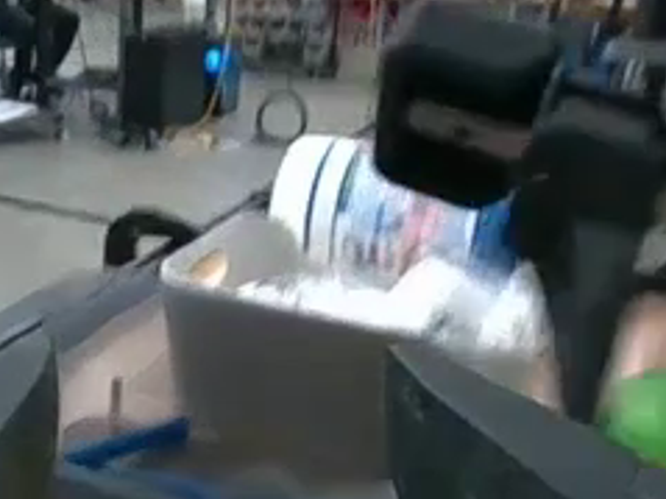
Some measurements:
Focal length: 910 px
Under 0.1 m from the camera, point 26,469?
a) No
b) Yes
b)
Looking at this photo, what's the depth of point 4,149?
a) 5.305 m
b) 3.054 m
b)
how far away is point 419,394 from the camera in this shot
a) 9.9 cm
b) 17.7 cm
a)
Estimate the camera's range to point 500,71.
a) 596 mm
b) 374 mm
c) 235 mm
c)
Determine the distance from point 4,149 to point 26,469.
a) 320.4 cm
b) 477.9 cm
a)
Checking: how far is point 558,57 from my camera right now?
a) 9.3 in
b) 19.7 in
a)
